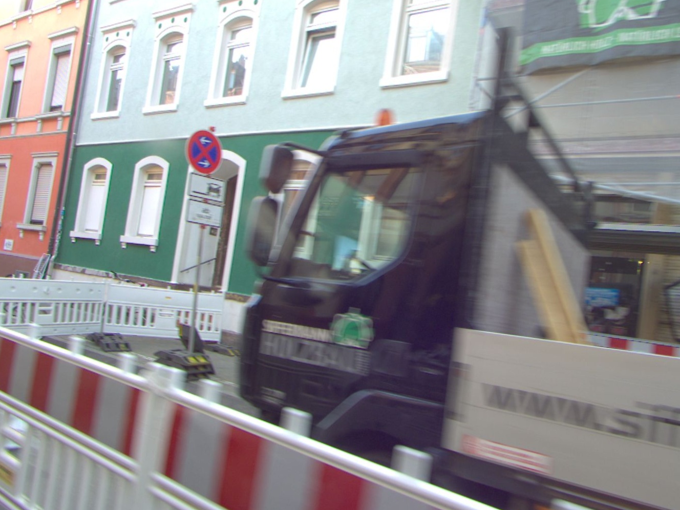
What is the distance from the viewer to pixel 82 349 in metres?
8.86

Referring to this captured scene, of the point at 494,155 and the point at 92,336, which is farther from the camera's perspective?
the point at 92,336

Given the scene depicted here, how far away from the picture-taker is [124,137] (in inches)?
542

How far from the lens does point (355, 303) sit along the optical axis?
2763mm

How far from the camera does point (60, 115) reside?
15.6 meters

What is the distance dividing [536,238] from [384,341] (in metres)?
0.96

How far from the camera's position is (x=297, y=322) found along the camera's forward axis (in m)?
2.98

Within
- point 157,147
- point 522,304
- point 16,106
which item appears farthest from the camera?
point 16,106

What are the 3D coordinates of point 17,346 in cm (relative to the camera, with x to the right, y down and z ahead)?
(-526, 148, 872)

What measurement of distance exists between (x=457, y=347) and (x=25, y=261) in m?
16.6

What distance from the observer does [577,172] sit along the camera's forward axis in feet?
11.6

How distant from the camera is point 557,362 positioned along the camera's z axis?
193cm

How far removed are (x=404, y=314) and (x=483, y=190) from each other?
771 mm

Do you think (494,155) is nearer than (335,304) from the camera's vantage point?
Yes

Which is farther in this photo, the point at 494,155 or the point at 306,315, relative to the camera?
the point at 306,315

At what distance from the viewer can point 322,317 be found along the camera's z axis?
116 inches

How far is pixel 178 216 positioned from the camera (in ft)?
39.5

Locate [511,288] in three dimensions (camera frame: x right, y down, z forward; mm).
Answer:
(889, 163, 2539)

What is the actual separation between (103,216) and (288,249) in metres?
12.2

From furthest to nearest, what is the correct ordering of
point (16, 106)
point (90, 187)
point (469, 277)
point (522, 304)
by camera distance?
point (16, 106)
point (90, 187)
point (522, 304)
point (469, 277)

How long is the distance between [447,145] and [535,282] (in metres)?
0.84

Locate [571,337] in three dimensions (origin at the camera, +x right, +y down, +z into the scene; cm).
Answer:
(115, 39, 239)

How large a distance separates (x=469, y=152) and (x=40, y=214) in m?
16.5
